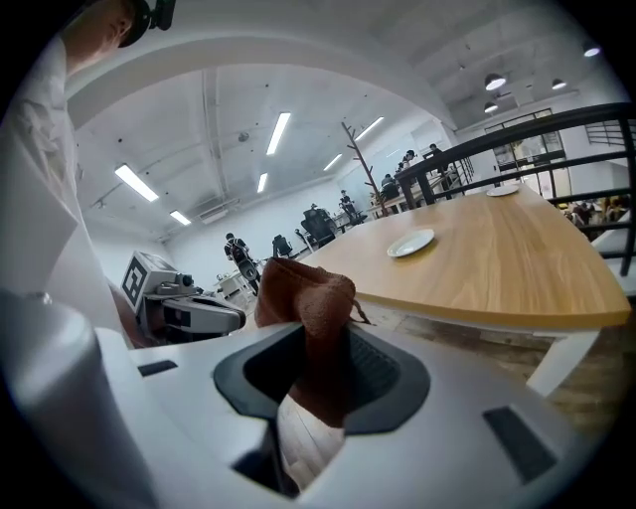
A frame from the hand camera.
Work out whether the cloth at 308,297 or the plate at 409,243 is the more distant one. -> plate
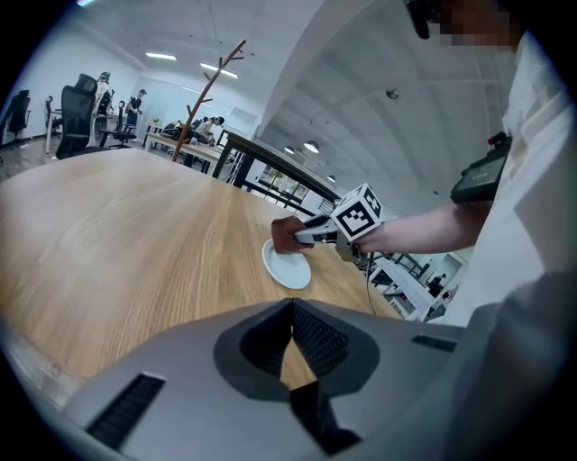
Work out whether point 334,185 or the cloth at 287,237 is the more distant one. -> point 334,185
